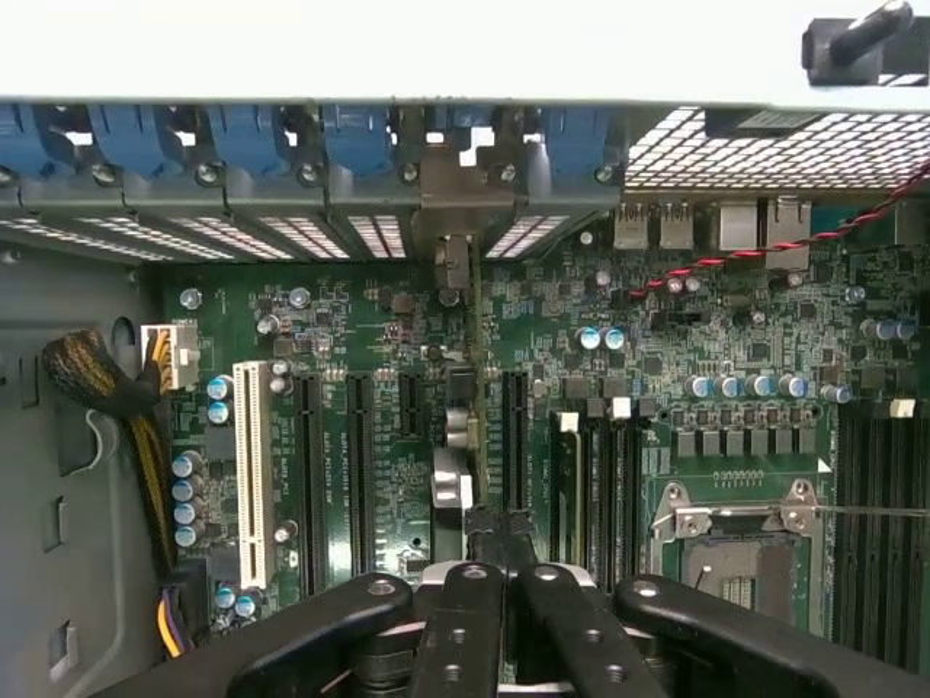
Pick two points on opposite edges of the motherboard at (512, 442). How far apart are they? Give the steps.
Actual size ~ 30.6 cm
Endpoints: (171, 439), (917, 447)
Apparent size = sqrt((917 - 171)**2 + (447 - 439)**2) = 746 px
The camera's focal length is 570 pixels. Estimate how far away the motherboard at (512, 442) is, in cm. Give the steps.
Distance = focal length * actual size / apparent size = 570 * 30.6 / 746 = 23.4 cm
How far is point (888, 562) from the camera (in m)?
0.242
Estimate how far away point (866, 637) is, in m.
0.244
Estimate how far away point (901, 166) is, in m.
0.172
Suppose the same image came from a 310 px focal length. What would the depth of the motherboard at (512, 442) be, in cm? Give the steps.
Distance = focal length * actual size / apparent size = 310 * 30.6 / 746 = 12.7 cm
